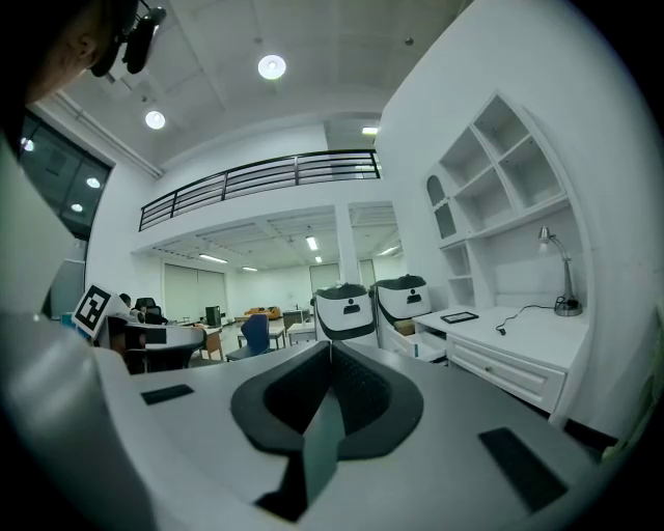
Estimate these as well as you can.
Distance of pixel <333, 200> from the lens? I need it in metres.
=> It's about 2.39 m away.
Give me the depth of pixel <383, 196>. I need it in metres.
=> 2.42 m.
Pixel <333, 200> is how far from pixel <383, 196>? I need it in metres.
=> Around 0.84 m, point to point.
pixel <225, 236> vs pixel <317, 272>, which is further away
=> Pixel <317, 272>, I'd say.
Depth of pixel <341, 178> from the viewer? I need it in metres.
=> It's 2.69 m away.
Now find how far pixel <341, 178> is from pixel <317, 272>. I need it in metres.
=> Just about 4.28 m.
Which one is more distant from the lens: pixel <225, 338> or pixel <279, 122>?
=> It's pixel <225, 338>.
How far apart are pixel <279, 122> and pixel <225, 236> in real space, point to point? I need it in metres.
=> Around 3.03 m, point to point.
